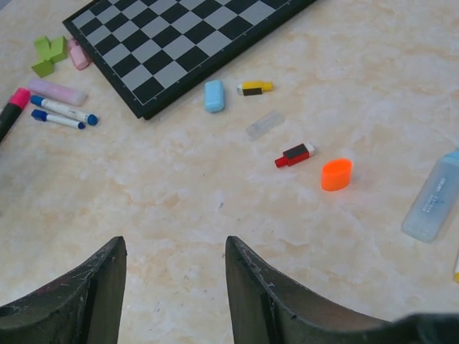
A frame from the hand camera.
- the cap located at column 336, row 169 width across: 0.026 m
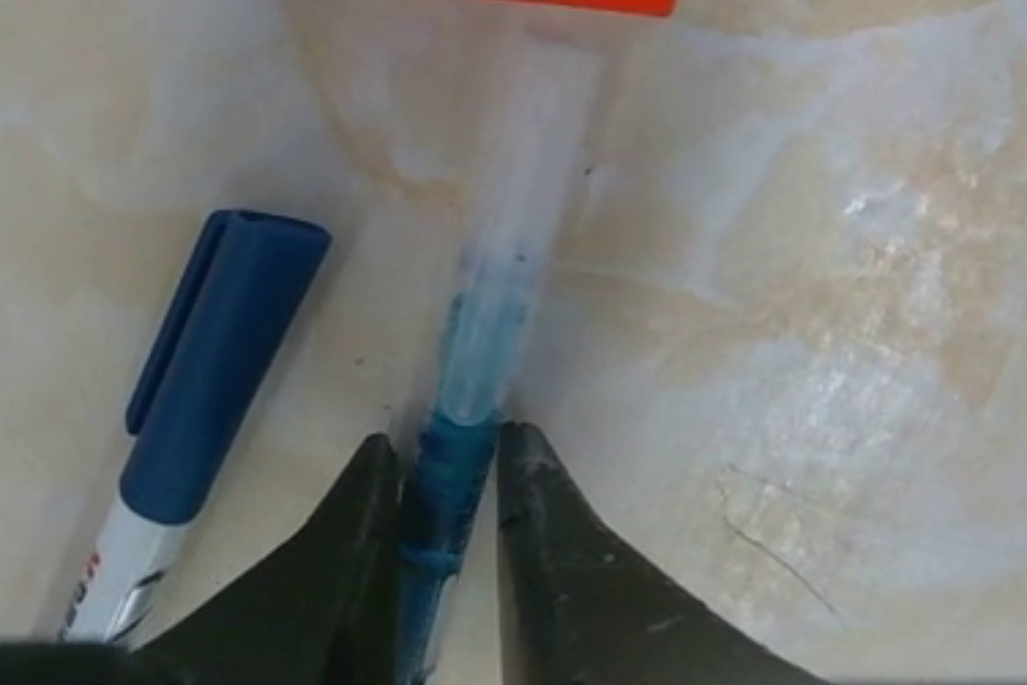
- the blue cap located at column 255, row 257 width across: 0.014 m
